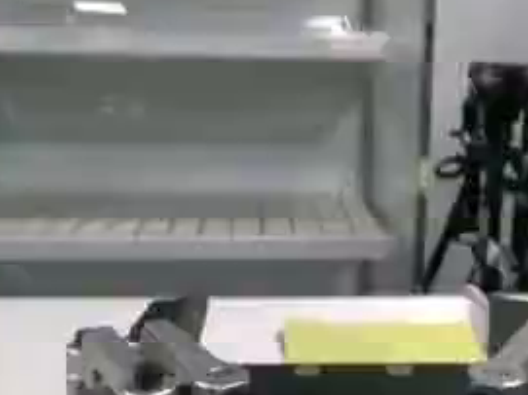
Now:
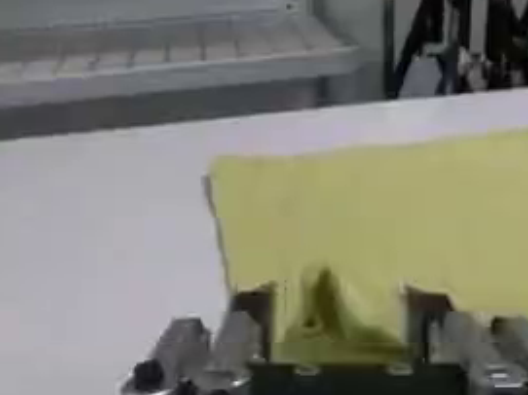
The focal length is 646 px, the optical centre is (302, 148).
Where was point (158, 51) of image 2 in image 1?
[224, 222]
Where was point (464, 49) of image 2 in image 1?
[494, 242]
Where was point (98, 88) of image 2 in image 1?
[170, 251]
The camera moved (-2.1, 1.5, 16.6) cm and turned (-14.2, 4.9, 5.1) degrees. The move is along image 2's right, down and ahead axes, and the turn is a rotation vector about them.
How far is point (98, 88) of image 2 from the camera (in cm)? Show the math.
Match in image 1: (170, 251)
Lens distortion: small
With the camera's turn undone = (170, 251) rotated by (14.2, -4.9, -5.1) degrees = (116, 104)
Disparity in x = 116 - 98 = 18 px
Pixels from centre = 116 - 302 = -186 px
Depth = (focal length × move right - pixels from centre × move ahead) / disparity = (646 × (-2.1) - (-186) × 16.6) / 18 = (-1356.6 - (-3087.6)) / 18 = 1731 / 18 = 96.2 cm
